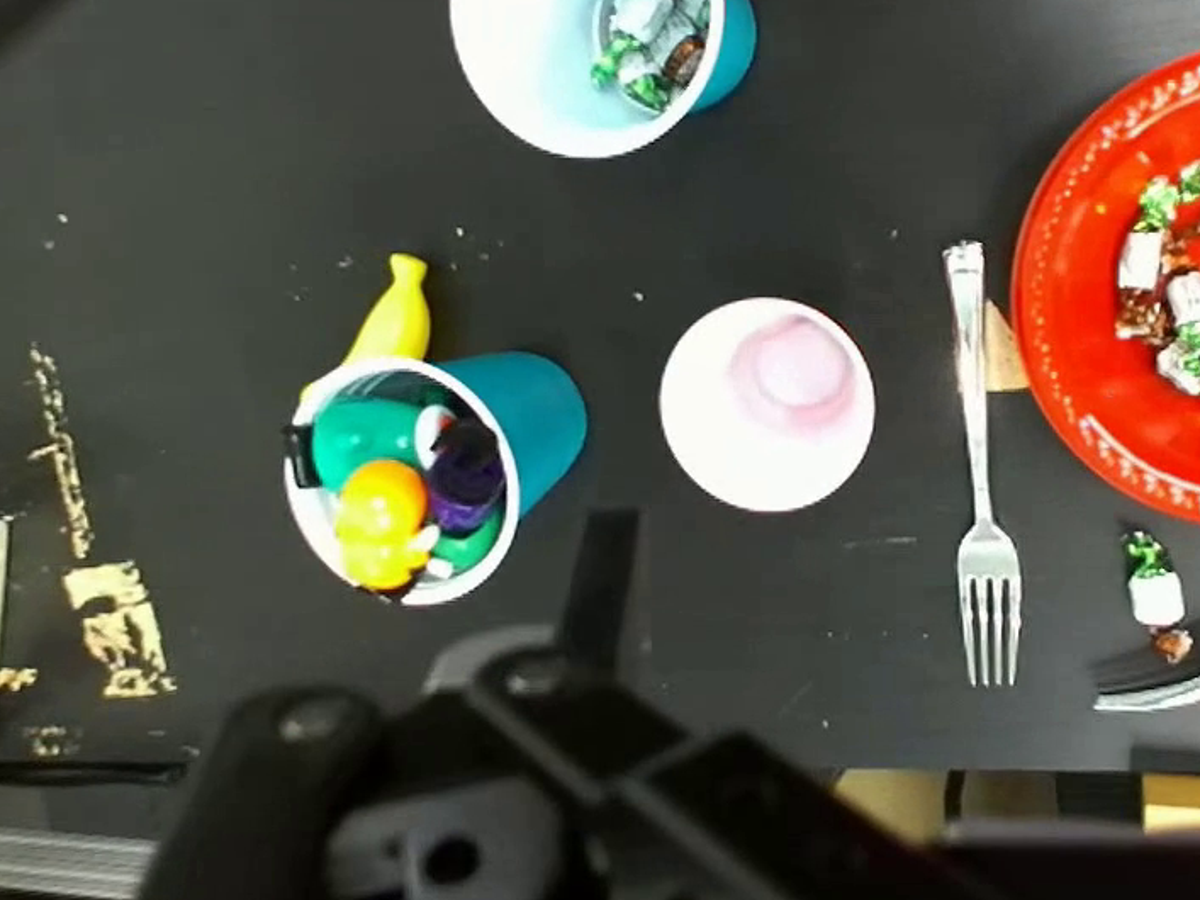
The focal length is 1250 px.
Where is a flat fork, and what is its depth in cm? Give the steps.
Pixel: (980, 476)
Opposite edges: (974, 241), (993, 686)
Apparent span = √((993 − 974)² + (686 − 241)²) = 445 px
Real span ≈ 19.9 cm
Depth = focal length × real span / apparent span = 1250 × 19.9 / 445 = 55.9 cm
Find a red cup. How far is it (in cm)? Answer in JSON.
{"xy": [769, 410], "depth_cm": 52.9}
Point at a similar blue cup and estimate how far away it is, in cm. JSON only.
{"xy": [537, 425], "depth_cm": 51.9}
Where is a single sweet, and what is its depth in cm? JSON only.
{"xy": [1156, 595], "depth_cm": 53.1}
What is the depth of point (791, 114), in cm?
52.6
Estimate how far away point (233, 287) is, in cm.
61.1
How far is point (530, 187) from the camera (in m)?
0.561
